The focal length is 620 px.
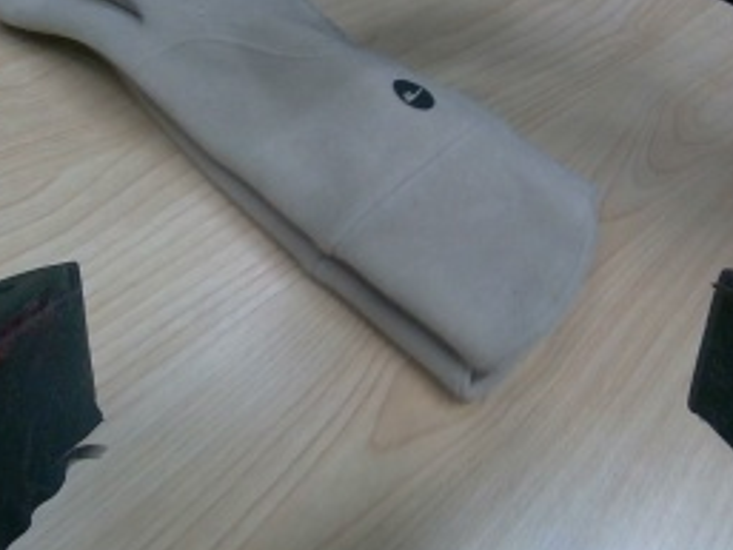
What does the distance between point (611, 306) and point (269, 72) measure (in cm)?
13.6

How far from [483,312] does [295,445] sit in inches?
2.55

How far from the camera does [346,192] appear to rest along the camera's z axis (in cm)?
18.6

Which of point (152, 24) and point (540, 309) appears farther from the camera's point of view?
point (152, 24)

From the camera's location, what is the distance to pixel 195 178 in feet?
0.672

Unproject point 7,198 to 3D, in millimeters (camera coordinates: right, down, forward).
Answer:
(-110, -24, 183)

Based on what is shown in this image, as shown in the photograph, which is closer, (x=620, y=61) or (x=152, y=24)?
(x=152, y=24)

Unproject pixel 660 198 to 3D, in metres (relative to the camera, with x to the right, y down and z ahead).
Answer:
(0.114, -0.030, 0.247)

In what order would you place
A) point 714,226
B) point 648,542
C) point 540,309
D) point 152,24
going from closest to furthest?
point 648,542 → point 540,309 → point 152,24 → point 714,226

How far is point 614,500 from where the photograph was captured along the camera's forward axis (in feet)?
0.534

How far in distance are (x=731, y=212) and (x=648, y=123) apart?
5.5 cm

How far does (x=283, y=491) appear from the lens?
147 millimetres

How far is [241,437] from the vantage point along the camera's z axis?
0.501 ft

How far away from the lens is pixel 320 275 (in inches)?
7.36

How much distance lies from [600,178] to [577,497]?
13.3 cm

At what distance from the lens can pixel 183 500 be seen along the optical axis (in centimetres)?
14.0

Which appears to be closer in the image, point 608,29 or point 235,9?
point 235,9

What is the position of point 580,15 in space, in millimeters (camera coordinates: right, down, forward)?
(114, -138, 333)

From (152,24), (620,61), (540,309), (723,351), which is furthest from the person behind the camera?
(620,61)

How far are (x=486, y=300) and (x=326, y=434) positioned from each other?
0.197ft

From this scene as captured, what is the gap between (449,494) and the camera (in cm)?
15.5

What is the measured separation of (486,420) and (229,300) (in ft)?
0.259

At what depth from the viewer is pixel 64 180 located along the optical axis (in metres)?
0.192
